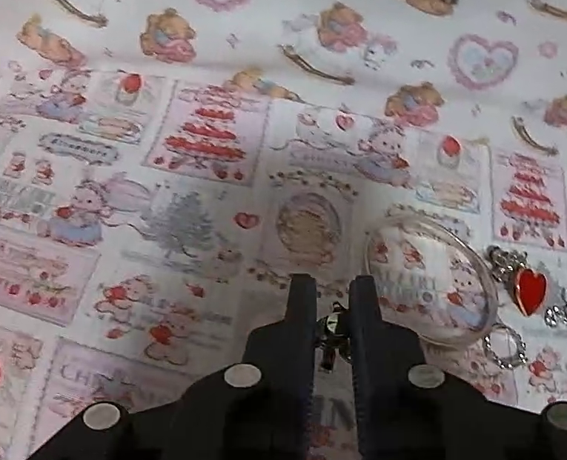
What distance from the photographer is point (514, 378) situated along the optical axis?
6.66 inches

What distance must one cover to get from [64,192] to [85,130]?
4.3 centimetres

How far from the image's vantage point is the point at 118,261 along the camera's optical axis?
0.174 m

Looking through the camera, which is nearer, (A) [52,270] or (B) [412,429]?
(B) [412,429]

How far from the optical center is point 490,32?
0.602 ft

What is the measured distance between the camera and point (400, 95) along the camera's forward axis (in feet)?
0.731

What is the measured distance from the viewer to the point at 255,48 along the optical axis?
0.210 m

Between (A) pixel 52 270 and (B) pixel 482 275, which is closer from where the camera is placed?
(A) pixel 52 270

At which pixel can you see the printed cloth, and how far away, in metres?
(32, 195), 0.188 metres

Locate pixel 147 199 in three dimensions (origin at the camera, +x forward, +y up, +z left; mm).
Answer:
(196, 12, 61)

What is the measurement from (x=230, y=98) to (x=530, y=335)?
191 millimetres

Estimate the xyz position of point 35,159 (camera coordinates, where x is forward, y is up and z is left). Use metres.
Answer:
(0.200, 0.031, 0.124)

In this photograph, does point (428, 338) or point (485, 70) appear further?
point (485, 70)

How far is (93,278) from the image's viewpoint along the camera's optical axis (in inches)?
6.57

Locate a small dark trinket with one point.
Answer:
(330, 335)

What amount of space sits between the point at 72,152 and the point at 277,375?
176 millimetres

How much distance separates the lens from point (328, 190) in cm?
21.1

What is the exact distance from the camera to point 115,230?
0.183 m

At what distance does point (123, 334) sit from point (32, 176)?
9.7cm
